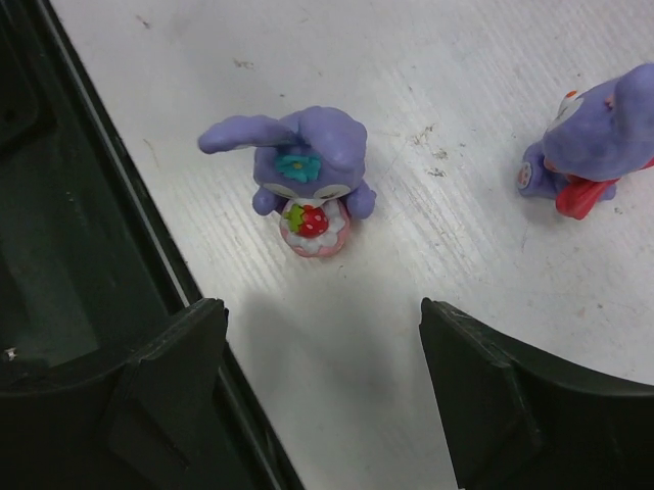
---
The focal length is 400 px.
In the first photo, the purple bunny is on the right.
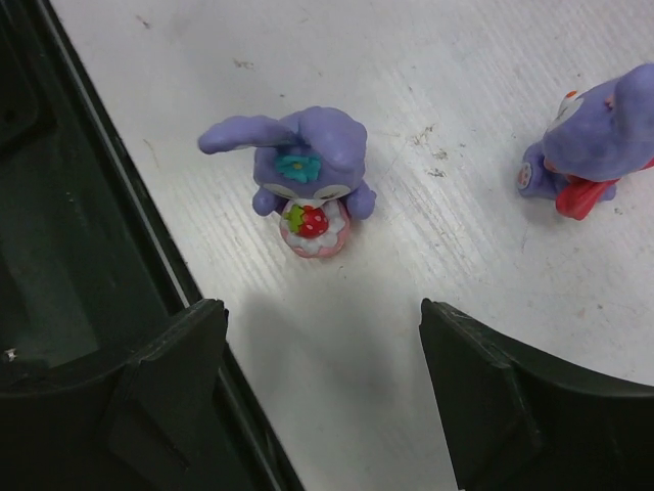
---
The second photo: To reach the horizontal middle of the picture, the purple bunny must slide left.
